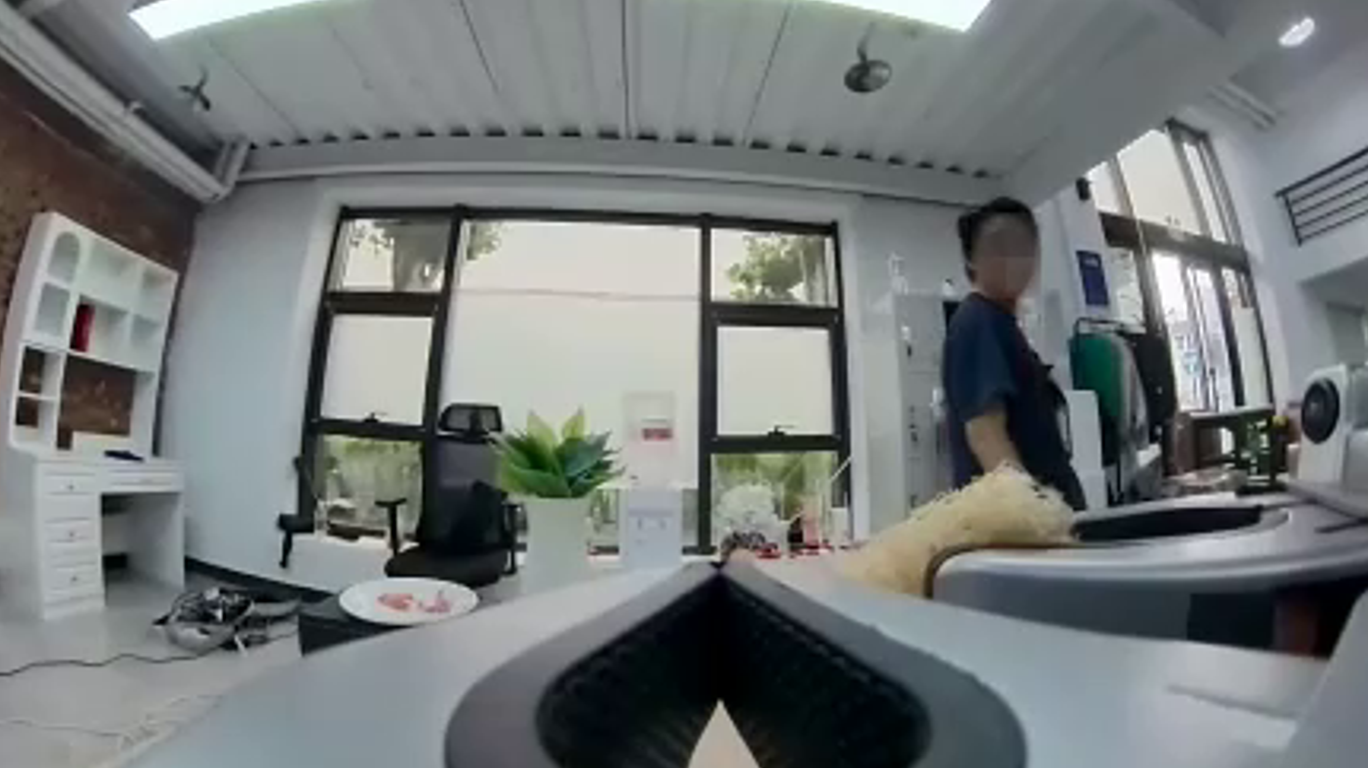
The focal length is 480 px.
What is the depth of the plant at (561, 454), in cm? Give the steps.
Physical size ≈ 11.7 cm
Endpoints: (504, 458), (608, 451)
Size in pixels = √((608 − 504)² + (458 − 451)²) = 104 px
Distance = focal length × physical size ÷ size in pixels = 480 × 11.7 ÷ 104 = 54.0 cm
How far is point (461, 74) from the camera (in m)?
2.219
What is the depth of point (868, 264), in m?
3.077
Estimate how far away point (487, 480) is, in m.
2.214
